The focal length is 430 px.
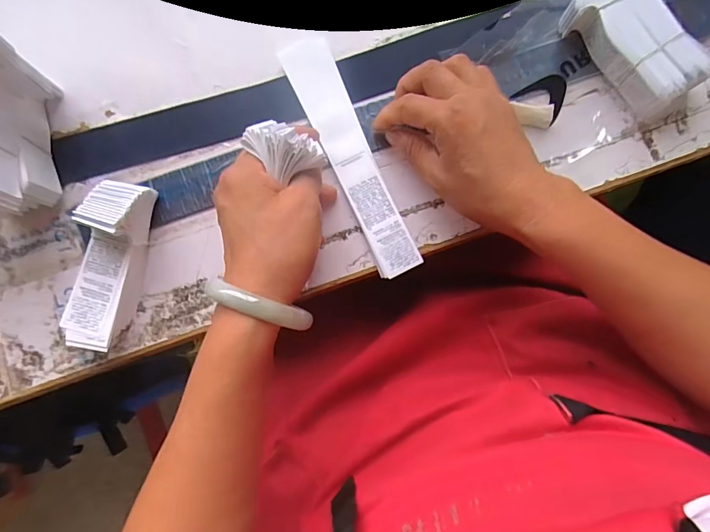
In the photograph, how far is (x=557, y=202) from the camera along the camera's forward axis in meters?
0.27

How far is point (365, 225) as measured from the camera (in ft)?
1.12

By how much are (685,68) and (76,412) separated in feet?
3.11

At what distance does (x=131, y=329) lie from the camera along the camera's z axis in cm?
35.1

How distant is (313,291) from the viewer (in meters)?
0.34

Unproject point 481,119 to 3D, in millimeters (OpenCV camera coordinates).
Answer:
(81, -94, 270)

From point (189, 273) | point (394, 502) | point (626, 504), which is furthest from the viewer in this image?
point (189, 273)

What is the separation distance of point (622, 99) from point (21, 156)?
1.523 ft

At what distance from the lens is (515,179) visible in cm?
27.5

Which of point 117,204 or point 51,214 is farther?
point 51,214

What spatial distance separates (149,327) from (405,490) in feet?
0.75

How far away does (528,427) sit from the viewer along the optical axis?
28.0cm

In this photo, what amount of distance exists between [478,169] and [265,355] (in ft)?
0.58

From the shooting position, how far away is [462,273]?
45.7cm

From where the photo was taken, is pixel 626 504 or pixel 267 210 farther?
pixel 267 210

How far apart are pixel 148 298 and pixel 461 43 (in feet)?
1.06

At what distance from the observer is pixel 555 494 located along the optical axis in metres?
0.23

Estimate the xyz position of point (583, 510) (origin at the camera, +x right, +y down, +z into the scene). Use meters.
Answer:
(0.116, 0.125, 0.212)

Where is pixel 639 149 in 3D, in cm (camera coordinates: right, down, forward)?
(23.4, -9.6, 33.9)

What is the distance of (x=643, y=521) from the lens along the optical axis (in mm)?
189

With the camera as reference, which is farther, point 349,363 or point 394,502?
point 349,363

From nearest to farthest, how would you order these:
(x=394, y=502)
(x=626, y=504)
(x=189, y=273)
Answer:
(x=626, y=504) < (x=394, y=502) < (x=189, y=273)

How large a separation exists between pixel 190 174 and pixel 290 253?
149mm
